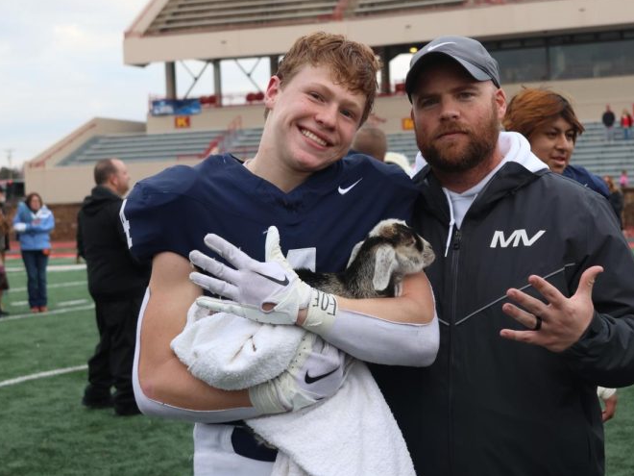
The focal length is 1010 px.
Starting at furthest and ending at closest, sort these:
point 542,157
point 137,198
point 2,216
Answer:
point 2,216 → point 542,157 → point 137,198

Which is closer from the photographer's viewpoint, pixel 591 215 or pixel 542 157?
pixel 591 215

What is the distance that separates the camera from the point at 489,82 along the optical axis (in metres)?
2.29

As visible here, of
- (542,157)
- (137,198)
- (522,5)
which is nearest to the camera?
(137,198)

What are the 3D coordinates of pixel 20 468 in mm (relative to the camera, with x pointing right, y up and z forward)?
(-1721, -1346, 6025)

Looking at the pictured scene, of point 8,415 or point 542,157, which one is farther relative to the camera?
point 8,415

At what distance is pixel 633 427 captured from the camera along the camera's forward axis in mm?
6236

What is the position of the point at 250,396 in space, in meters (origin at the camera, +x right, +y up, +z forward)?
(-0.12, -0.29, 1.89)

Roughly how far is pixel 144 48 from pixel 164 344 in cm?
4243

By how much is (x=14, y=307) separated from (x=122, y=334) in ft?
26.8

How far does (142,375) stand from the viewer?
1978 millimetres

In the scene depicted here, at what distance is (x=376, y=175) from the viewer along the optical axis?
2178 millimetres

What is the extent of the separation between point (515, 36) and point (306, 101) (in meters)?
37.8

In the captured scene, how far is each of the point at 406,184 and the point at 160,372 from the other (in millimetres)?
678

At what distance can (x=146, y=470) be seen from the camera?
5810 mm

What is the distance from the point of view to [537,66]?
3833 cm

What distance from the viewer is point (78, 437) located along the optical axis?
22.2 ft

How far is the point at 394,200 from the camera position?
2.18 meters

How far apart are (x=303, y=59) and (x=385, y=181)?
1.02 ft

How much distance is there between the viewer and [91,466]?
5.99 meters

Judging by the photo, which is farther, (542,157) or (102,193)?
(102,193)

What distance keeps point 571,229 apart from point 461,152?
30 centimetres

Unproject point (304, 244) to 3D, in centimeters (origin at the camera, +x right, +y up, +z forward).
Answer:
(-2, -1, 205)
